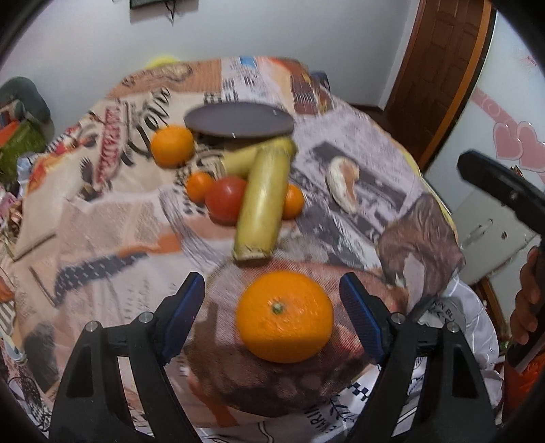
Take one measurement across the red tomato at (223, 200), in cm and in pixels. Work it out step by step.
Real size ≈ 4.7 cm
Edges: (218, 222), (229, 177)
Size in the image = √((229 - 218)² + (222 - 177)²) = 46 px
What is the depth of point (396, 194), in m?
0.283
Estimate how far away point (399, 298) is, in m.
0.164
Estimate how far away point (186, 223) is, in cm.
20.2
